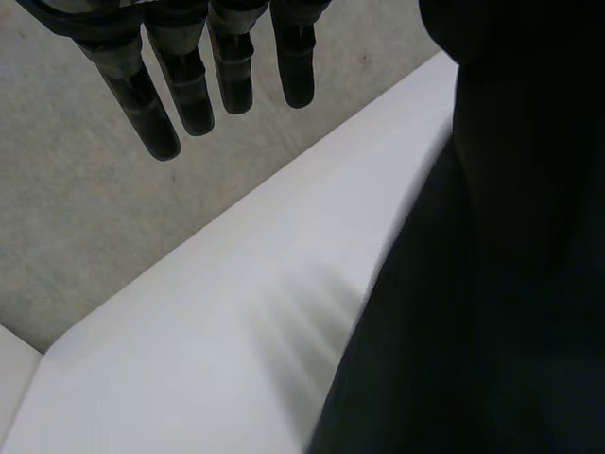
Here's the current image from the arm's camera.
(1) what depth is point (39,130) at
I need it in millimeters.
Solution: 547
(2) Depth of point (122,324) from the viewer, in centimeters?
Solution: 54.0
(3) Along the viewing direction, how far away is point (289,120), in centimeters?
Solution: 68.6
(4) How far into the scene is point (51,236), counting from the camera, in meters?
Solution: 0.592
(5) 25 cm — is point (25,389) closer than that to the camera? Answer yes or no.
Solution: No.
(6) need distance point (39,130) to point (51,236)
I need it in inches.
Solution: 6.5
